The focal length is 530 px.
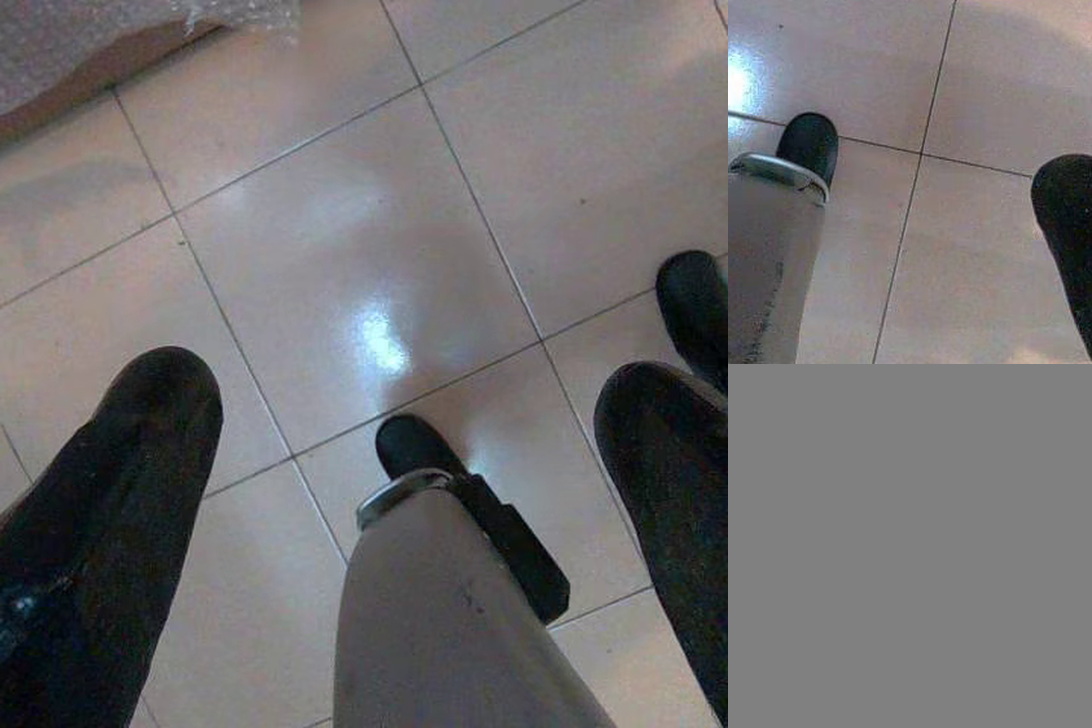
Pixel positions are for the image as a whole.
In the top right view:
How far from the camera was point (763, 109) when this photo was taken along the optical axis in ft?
1.95

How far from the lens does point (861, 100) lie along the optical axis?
0.62 meters

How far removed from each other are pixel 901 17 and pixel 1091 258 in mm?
557

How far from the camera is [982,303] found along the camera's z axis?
69.8cm

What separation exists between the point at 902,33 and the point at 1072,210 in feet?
1.80

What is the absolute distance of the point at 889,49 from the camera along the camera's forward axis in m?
0.61

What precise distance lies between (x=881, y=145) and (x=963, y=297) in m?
0.22

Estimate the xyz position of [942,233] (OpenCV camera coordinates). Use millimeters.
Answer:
(37, 64, 669)

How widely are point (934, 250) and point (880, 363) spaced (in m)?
0.16

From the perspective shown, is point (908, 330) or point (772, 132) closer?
point (772, 132)

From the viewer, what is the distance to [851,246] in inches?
25.49

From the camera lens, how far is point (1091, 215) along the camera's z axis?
87 millimetres

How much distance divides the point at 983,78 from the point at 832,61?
184 millimetres

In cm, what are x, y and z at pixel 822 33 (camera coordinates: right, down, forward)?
(-10.3, -17.4, 59.0)

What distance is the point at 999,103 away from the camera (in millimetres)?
650

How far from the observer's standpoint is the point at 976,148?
0.66m

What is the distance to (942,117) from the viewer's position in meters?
0.64

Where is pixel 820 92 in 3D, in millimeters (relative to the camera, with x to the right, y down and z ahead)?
(-107, -105, 603)

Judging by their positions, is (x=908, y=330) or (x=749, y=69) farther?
(x=908, y=330)

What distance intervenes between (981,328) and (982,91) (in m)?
0.30
